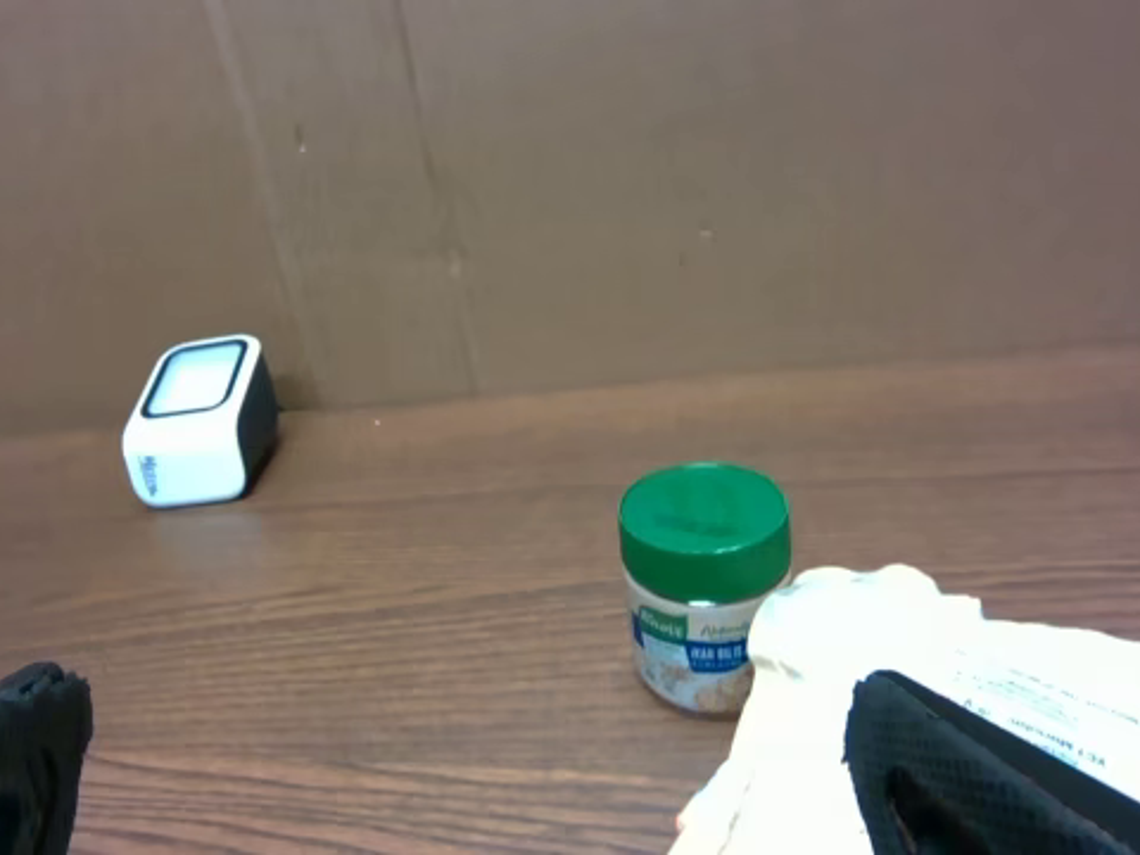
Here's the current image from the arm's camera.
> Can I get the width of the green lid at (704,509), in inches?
About 2.4 inches across.
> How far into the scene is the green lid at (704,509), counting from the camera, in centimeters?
Estimated at 30.4 centimeters.
